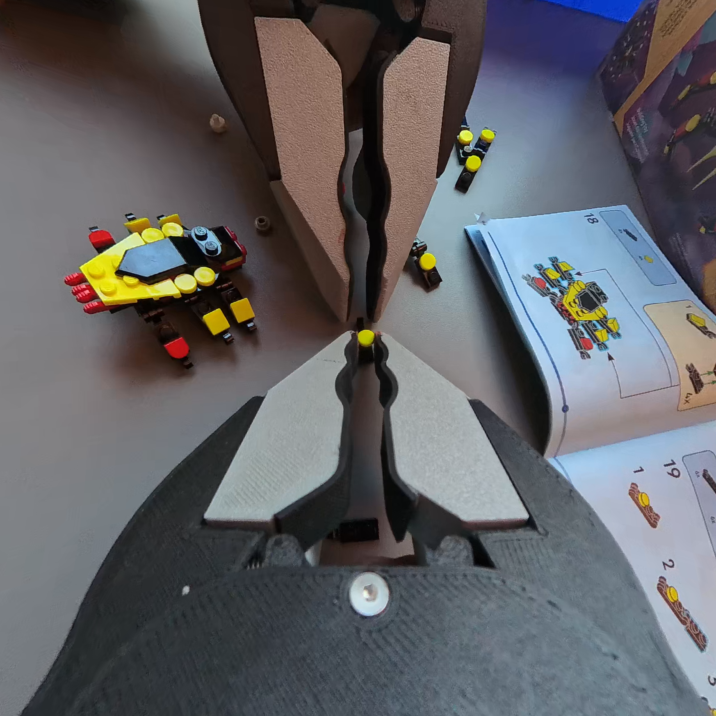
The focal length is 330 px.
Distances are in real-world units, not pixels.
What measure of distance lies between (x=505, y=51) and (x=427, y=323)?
208mm

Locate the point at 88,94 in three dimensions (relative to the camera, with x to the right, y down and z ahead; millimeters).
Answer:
(-148, -145, 192)

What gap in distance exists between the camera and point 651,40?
0.607ft

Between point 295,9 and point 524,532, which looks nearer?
point 524,532

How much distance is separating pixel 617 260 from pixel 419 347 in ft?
0.380

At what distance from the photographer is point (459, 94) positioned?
121 mm

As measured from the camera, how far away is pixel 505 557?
0.057 meters

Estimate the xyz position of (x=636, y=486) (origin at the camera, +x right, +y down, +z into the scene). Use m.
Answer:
(0.125, 0.058, 0.142)

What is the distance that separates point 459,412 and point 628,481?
0.115m

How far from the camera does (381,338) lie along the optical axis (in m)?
0.127

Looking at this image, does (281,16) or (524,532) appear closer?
(524,532)

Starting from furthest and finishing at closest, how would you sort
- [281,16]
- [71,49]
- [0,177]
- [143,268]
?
1. [71,49]
2. [0,177]
3. [143,268]
4. [281,16]

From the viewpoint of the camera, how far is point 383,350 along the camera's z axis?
4.76 inches

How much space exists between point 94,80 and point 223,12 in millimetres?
160

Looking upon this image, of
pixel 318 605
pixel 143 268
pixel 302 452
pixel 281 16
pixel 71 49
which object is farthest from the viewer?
pixel 71 49

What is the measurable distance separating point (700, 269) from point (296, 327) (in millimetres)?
207

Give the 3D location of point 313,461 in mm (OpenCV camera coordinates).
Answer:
(-10, 24, 76)

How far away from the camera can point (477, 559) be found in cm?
5.9

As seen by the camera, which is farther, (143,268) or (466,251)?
(466,251)

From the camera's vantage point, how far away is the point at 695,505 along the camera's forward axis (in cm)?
14.1

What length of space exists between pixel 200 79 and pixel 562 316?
0.788 feet

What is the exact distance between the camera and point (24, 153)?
0.179 meters

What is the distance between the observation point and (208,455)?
7.8 centimetres
